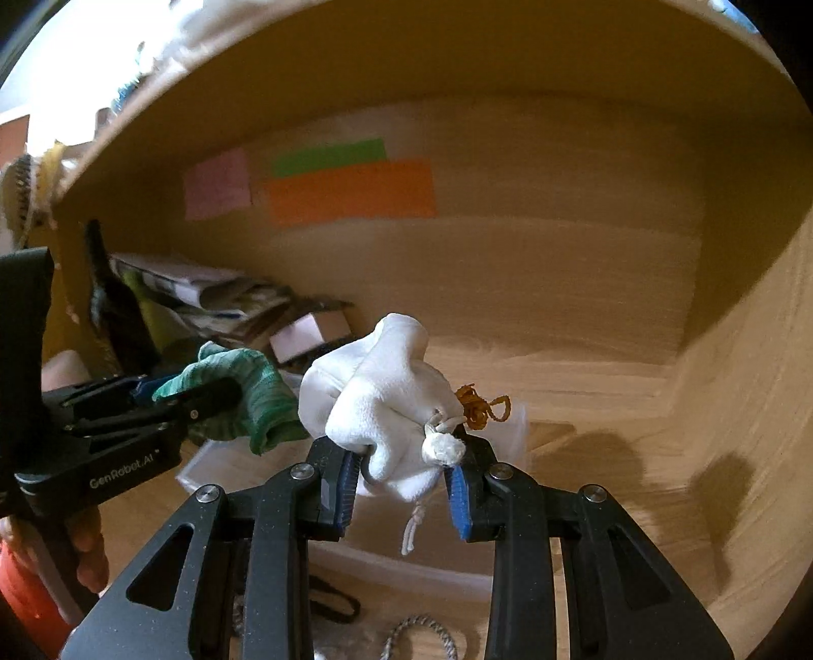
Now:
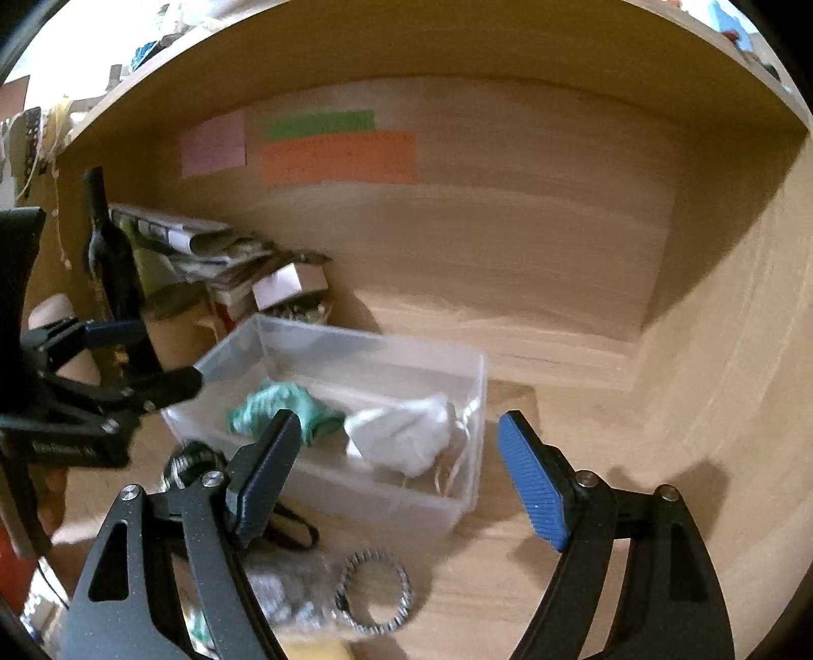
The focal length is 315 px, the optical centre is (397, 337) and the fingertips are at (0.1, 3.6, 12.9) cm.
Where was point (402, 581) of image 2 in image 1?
[448, 645]
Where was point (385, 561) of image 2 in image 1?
[430, 626]
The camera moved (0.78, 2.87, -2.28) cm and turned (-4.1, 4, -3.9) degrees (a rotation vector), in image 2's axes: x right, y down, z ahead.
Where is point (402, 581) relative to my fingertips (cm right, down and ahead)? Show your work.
Match in image 1: (448, 645)
Lens distortion: too large to triangulate
Depth by eye ~ 17.2 cm
Right of the camera ~ 0.3 cm
Down from the camera ~ 17.2 cm
From the fingertips = (right, down, depth) - fingertips = (0.3, 17.2, 17.2) - (0.1, 3.6, 12.9) = (0.2, 13.6, 4.3) cm
Is that point where the fingertips would close? no
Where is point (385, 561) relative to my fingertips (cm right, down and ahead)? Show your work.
Match in image 1: (430, 626)
Lens distortion: too large to triangulate
Depth by eye ~ 18.6 cm
Right of the camera ~ -0.9 cm
Down from the camera ~ 16.4 cm
From the fingertips = (right, down, depth) - fingertips = (-0.9, 16.4, 18.6) - (0.1, 3.6, 12.9) = (-1.0, 12.8, 5.7) cm
Is that point where the fingertips would close? no
